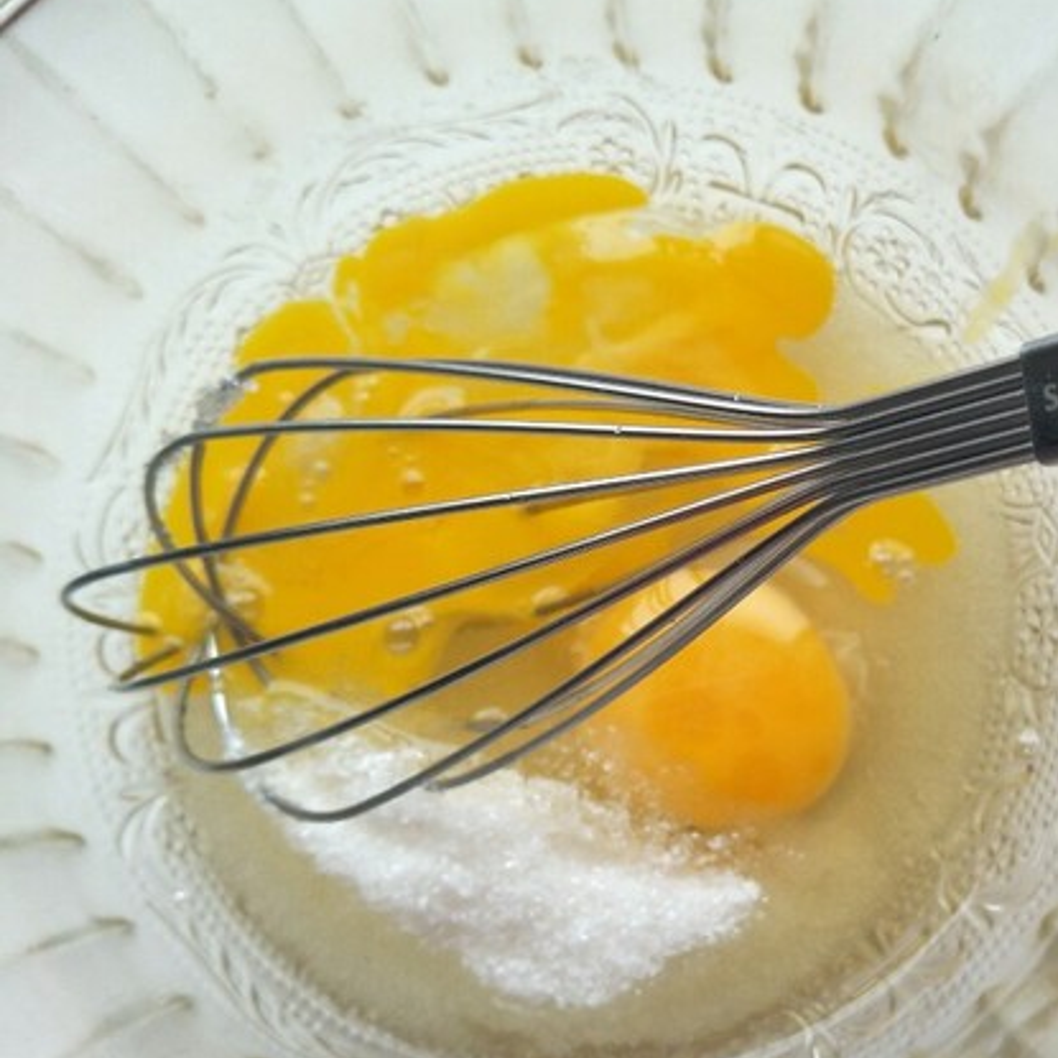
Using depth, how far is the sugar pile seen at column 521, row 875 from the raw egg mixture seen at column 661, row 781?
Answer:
Straight line: 0.025 m.
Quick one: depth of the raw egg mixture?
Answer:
Estimated at 0.370 m.
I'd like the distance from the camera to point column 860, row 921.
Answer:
I'd say 0.373 m.
